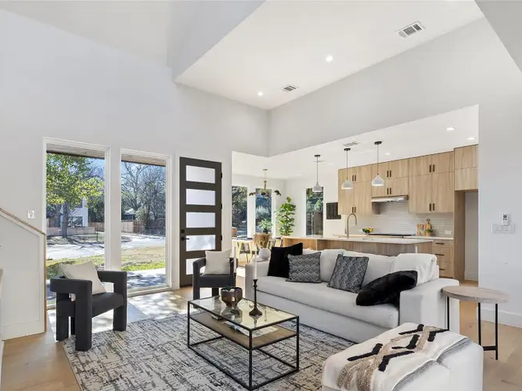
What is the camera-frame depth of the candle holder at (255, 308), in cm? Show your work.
Edges: (257, 279), (253, 317)
Real size across the line of sight ≈ 32.7 cm
Size in the image = √((257 - 253)² + (317 - 279)²) = 38 px
Focal length ≈ 330 px
Depth = focal length × real size / size in the image = 330 × 32.7 / 38 = 284.0 cm
